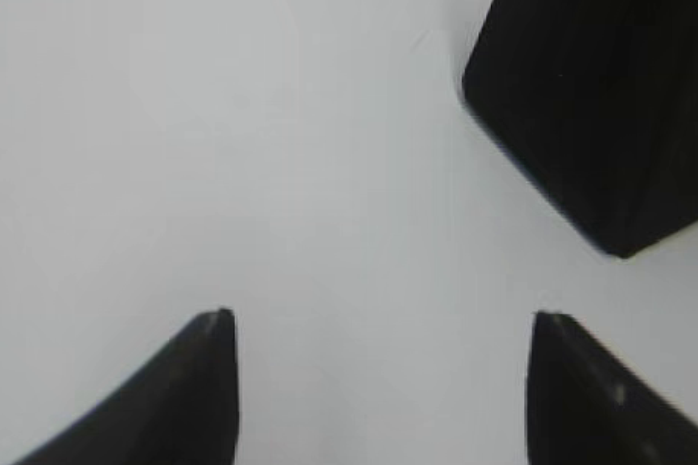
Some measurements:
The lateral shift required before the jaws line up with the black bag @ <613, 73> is 0.109 meters right.
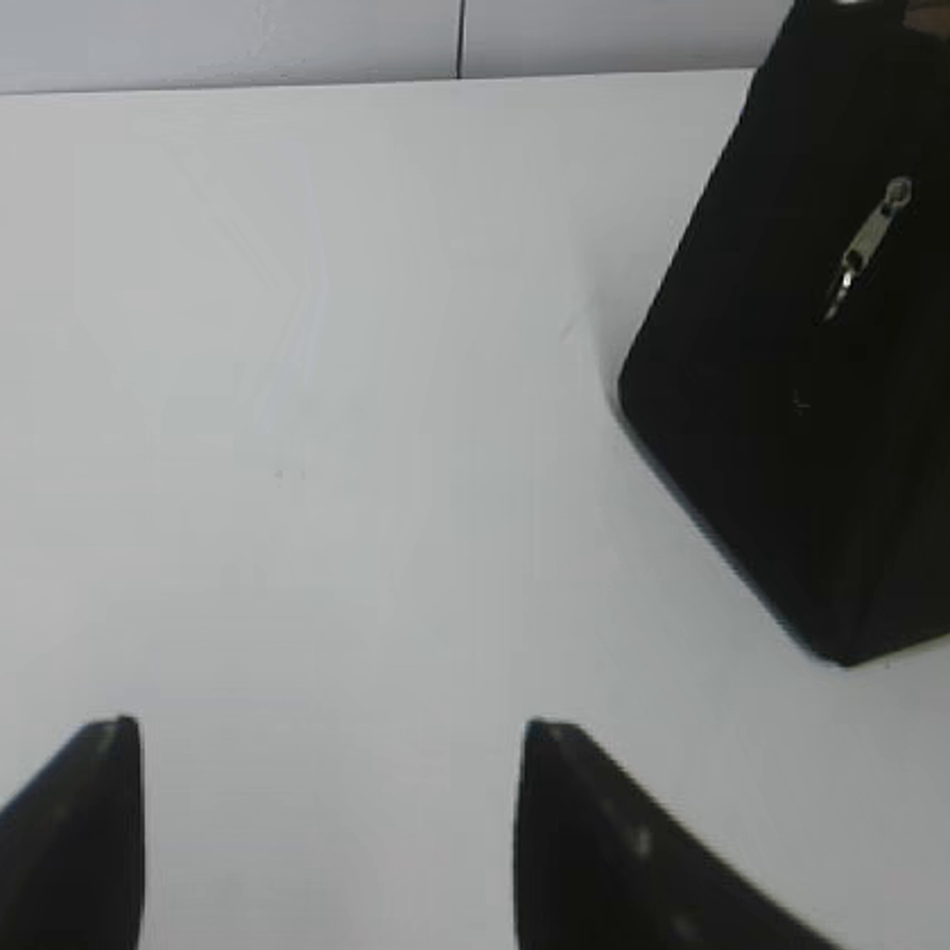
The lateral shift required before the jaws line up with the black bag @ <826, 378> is 0.160 meters right.
